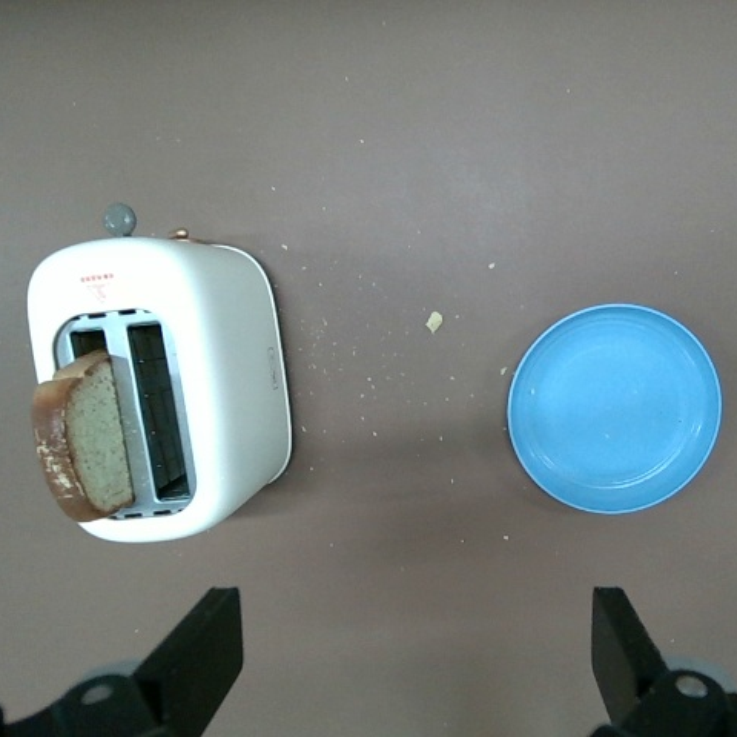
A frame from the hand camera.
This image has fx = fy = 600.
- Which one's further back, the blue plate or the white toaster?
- Farther: the blue plate
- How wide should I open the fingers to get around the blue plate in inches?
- It measures about 7.9 in.
